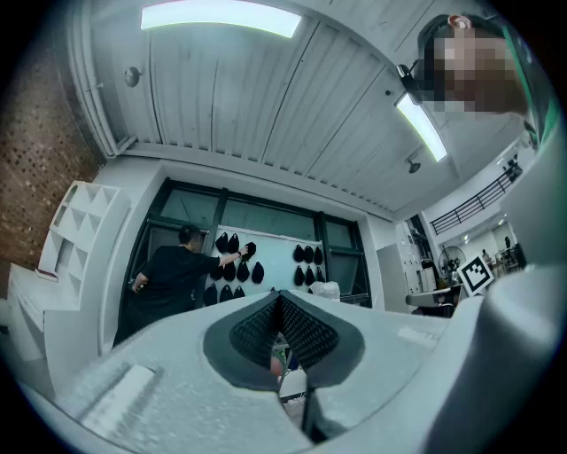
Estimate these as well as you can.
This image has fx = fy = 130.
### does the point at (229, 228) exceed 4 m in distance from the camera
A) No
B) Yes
A

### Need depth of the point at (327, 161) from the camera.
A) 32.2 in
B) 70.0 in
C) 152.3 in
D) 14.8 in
B

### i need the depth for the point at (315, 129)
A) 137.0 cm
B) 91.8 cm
A

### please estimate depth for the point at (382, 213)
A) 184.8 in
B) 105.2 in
B

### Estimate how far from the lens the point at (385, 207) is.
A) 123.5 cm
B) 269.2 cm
B

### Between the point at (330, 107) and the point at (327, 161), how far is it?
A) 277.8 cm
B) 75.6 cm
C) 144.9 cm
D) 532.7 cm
B

